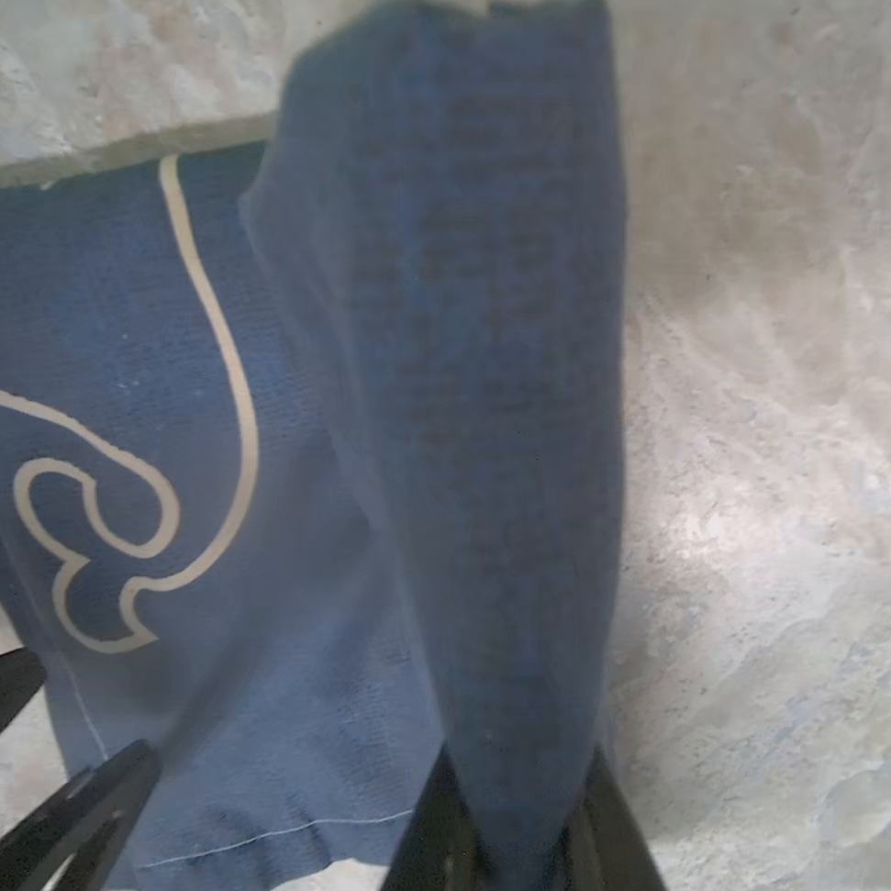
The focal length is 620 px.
> How far ahead of the fingertips is the pillowcase located at 118,384, measured along the gripper's pointing direction? Round it.
Roughly 0.10m
> Could you work out how far sideways the hand has to go to line up with the pillowcase located at 118,384? Round it.
0.12m left
